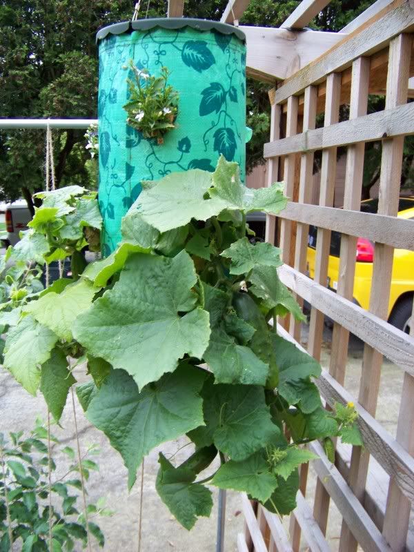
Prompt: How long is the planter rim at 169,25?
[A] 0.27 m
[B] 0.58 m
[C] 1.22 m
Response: [A] 0.27 m

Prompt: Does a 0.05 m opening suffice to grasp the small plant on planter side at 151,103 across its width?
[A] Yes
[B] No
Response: [B] No

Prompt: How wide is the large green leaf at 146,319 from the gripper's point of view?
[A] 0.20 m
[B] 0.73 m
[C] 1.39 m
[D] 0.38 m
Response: [A] 0.20 m

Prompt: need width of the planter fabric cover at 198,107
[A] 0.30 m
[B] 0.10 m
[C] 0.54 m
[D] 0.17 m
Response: [A] 0.30 m

